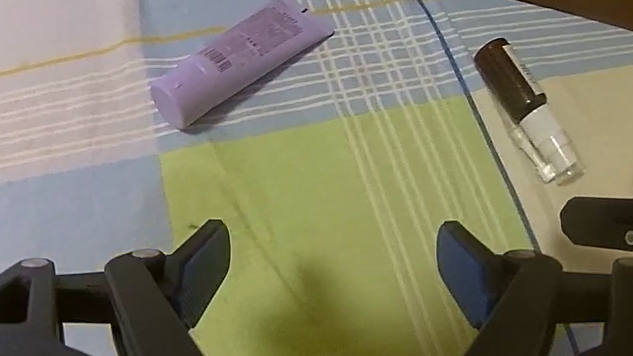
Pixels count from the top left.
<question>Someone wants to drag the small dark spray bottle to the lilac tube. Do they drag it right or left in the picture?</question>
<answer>left</answer>
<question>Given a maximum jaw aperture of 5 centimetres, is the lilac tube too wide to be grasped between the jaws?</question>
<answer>no</answer>
